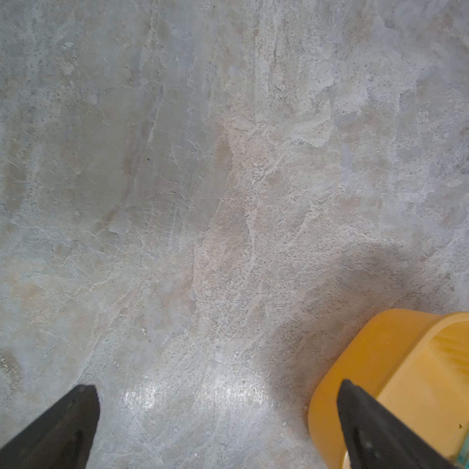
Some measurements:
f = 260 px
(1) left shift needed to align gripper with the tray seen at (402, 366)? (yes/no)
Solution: No.
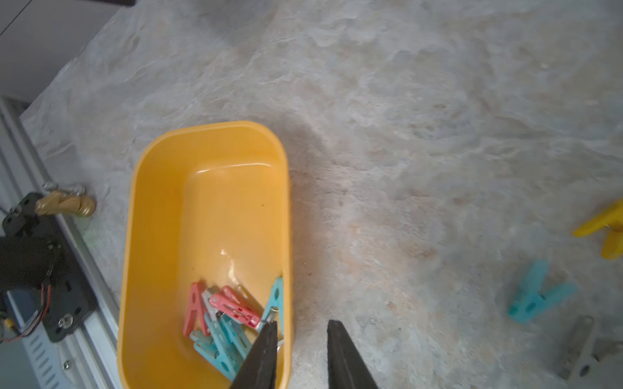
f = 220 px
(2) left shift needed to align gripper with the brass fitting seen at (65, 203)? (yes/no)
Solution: Yes.
